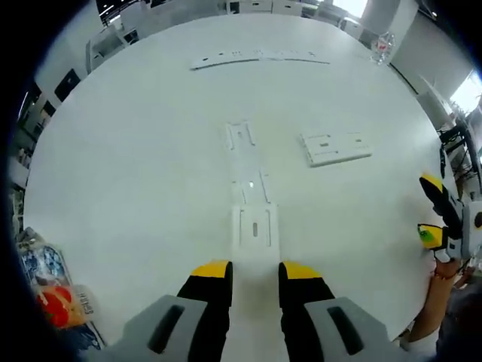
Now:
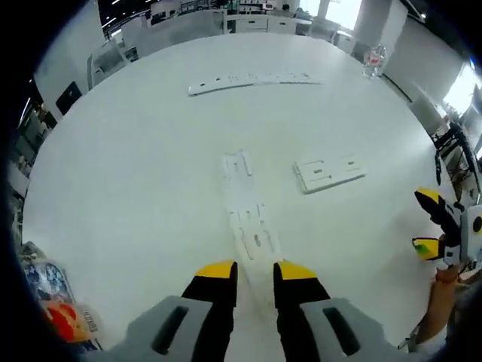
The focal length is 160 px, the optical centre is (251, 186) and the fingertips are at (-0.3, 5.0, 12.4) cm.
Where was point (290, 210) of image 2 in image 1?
[295, 181]
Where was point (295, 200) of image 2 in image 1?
[300, 173]
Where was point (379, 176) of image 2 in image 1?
[385, 156]
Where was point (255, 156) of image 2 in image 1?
[259, 127]
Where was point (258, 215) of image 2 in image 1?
[262, 185]
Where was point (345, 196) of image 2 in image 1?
[351, 172]
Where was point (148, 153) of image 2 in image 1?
[150, 126]
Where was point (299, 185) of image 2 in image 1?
[305, 157]
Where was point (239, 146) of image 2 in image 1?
[243, 117]
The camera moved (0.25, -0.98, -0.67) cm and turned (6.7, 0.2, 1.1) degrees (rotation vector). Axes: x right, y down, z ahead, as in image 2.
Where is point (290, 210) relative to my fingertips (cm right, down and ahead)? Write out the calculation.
Same point in image 1: (295, 181)
Lens distortion: small
Corrected for the turn = (295, 181) rotated by (-6.7, -0.2, -1.1) degrees = (295, 199)
Disparity in y = 199 - 210 = -11 px
Pixels from centre = 199 - 186 = 13 px
Depth = (focal length * move down - pixels from centre * move ahead) / disparity = (160 * (-0.98) - 13 * (-0.67)) / (-11) = (-156.8 - (-8.71)) / (-11) = -148.09 / (-11) = 13.5 cm
Right of the camera = (x - centre x) * depth / focal length = (290 - 251) * 13.5 / 160 = 3.3 cm
Down from the camera = (y - centre y) * depth / focal length = (210 - 186) * 13.5 / 160 = 2.0 cm
Offset = (right, down, depth) - fingertips = (3.3, 2.0, 13.5) - (-0.3, 5.0, 12.4) = (3.6, -3.0, 1.1) cm
Would closing now pinch that exact spot? no
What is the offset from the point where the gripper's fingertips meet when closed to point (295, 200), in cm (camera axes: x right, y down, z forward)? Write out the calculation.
Same point in image 1: (300, 173)
Lens distortion: small
Corrected for the turn = (300, 173) rotated by (-6.7, -0.2, -1.1) degrees = (299, 191)
Disparity in y = 191 - 200 = -9 px, too small to triangulate
Estimated depth ≈ 14.4 cm
Right of the camera = (x - centre x) * depth / focal length = (295 - 251) * 14.4 / 160 = 4.0 cm
Down from the camera = (y - centre y) * depth / focal length = (200 - 186) * 14.4 / 160 = 1.3 cm
Offset = (right, down, depth) - fingertips = (4.0, 1.3, 14.4) - (-0.3, 5.0, 12.4) = (4.3, -3.7, 2.0) cm
Would closing now pinch that exact spot? no
